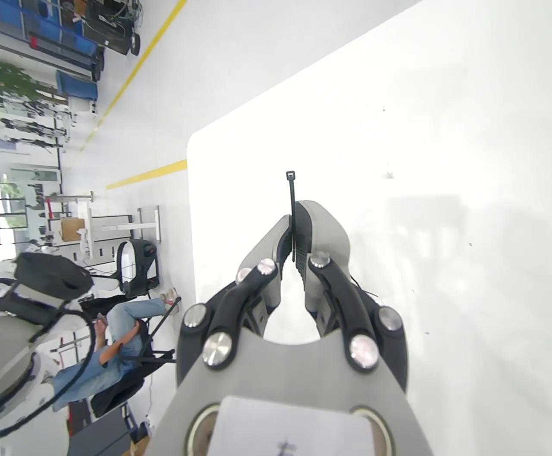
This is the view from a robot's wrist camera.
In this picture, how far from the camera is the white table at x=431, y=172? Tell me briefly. From the viewpoint of this photo, the white table at x=431, y=172 is 20.4 cm away.
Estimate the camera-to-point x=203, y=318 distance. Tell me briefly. Point x=203, y=318 sits 6.8 cm from the camera.
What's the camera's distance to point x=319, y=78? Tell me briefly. In this image, the depth of point x=319, y=78 is roughly 27.9 cm.
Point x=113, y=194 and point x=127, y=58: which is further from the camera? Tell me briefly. For point x=113, y=194 versus point x=127, y=58, the deeper object is point x=113, y=194.
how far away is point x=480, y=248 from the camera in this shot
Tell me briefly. Point x=480, y=248 is at a depth of 18.4 cm.
